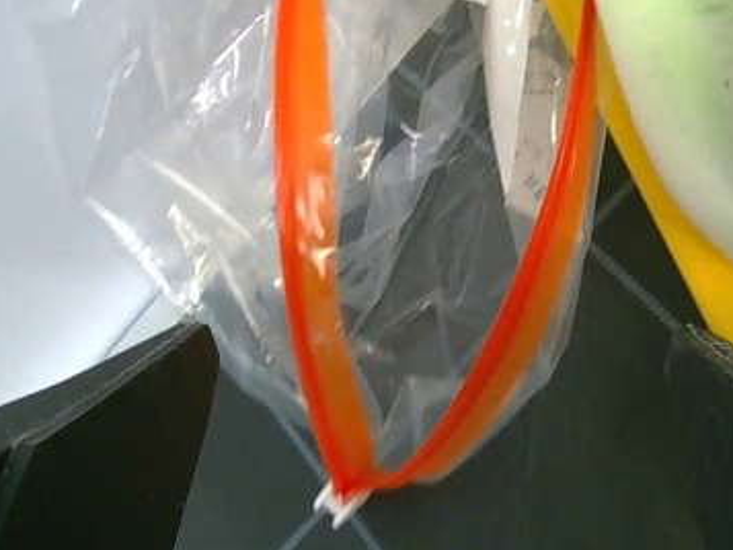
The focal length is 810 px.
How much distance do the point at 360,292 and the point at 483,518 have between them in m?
0.075

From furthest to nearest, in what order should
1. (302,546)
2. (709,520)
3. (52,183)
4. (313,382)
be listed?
(52,183) > (302,546) > (313,382) > (709,520)

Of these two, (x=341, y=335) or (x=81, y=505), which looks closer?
(x=81, y=505)

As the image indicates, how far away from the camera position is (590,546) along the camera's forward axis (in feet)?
0.659

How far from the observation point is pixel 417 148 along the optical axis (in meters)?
0.244

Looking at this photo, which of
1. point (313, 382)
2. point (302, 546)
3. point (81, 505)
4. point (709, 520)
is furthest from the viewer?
point (302, 546)

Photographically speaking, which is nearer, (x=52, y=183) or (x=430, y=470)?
(x=430, y=470)

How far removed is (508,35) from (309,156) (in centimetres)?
4.9

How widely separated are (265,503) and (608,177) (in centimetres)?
14.2

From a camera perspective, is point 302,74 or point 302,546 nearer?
point 302,74

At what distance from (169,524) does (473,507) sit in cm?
10.6

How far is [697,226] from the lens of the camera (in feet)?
0.443

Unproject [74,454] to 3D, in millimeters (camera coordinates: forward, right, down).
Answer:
(102, -35, 22)

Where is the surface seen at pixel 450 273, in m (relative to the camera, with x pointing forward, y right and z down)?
(0.234, 0.025, 0.000)

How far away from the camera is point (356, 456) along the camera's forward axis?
0.198m

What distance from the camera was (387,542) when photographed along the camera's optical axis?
0.229 metres

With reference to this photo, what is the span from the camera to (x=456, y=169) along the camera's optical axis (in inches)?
9.44

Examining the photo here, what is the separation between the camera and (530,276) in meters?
0.145

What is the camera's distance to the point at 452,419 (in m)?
0.160

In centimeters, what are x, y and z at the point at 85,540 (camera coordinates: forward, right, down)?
(10.6, -3.5, 3.3)

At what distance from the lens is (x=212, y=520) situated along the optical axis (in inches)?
10.25

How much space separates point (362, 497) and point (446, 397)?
0.037 meters
